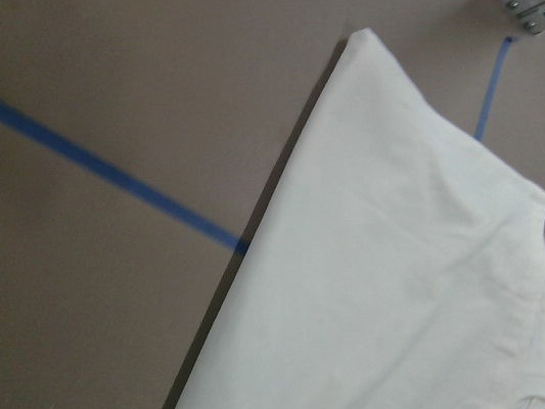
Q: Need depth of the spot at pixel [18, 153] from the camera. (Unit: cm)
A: It's roughly 24.9 cm from the lens.
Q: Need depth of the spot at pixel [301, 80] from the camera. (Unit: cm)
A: It's roughly 35.3 cm from the lens.
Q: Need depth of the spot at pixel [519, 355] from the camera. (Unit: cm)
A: It's roughly 45.1 cm from the lens.
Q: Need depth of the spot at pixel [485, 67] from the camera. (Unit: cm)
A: It's roughly 47.3 cm from the lens.
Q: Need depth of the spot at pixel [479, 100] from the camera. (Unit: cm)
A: It's roughly 46.1 cm from the lens.
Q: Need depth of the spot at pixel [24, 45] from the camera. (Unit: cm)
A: It's roughly 25.5 cm from the lens.
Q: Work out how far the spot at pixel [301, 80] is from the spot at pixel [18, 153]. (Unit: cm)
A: Straight line: 19.9 cm.
